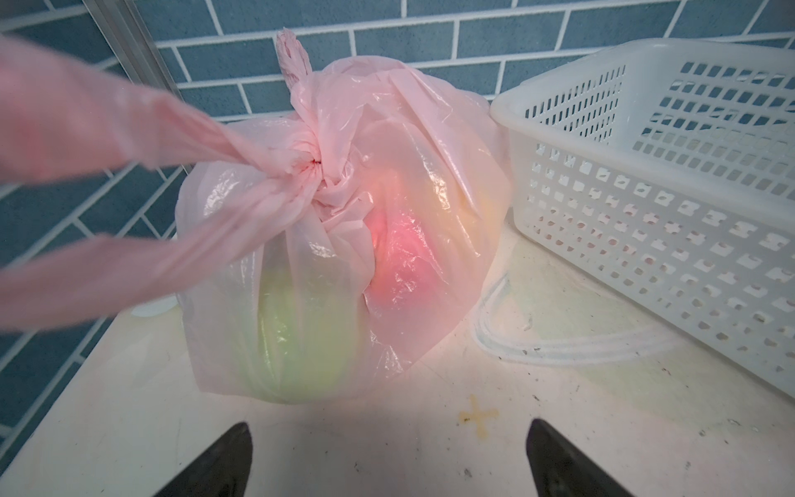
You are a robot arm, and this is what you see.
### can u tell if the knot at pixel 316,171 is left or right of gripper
Left

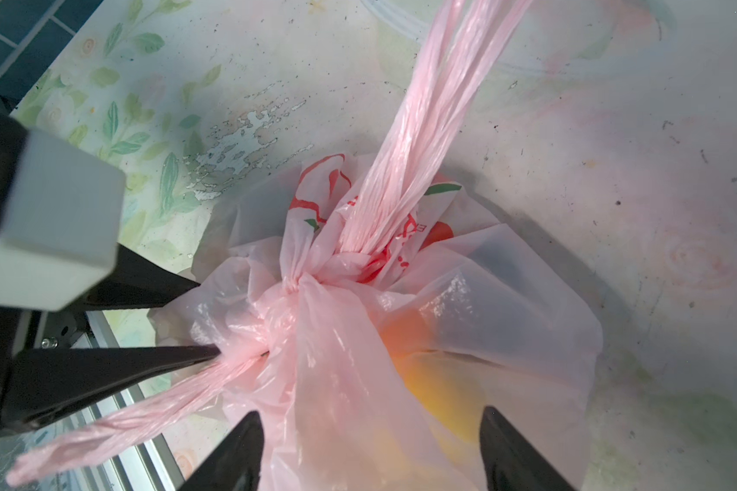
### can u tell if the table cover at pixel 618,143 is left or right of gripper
Right

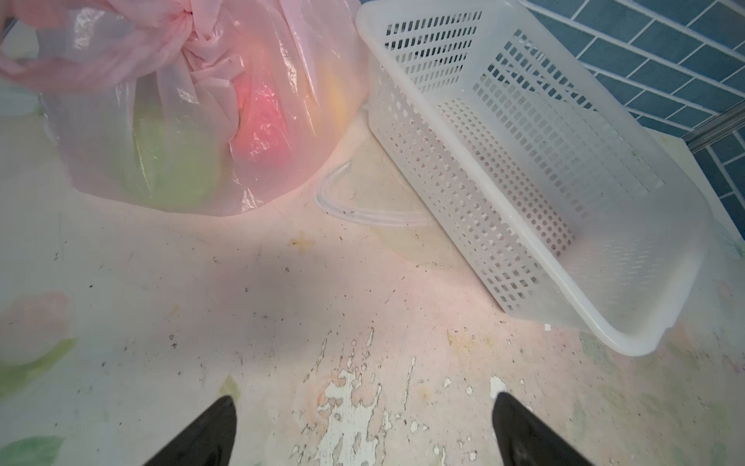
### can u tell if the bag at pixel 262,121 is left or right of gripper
Left

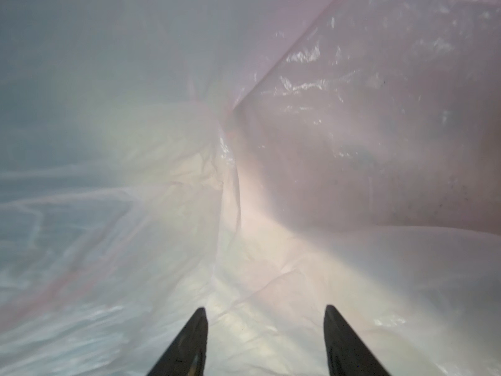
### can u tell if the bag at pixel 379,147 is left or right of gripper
Right

